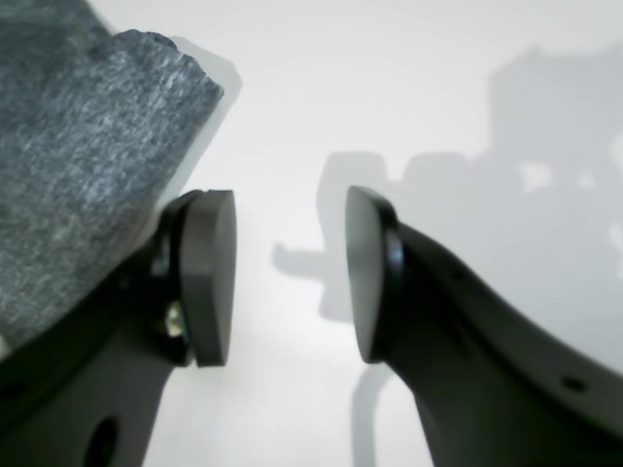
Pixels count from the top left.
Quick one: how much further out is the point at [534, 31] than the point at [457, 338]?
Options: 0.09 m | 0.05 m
0.09 m
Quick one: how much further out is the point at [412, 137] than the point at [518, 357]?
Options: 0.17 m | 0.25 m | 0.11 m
0.11 m
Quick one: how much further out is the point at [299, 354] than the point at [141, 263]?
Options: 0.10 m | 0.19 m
0.10 m
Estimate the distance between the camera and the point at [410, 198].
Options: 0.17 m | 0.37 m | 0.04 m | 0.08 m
0.17 m
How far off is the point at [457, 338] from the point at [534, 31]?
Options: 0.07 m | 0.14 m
0.14 m
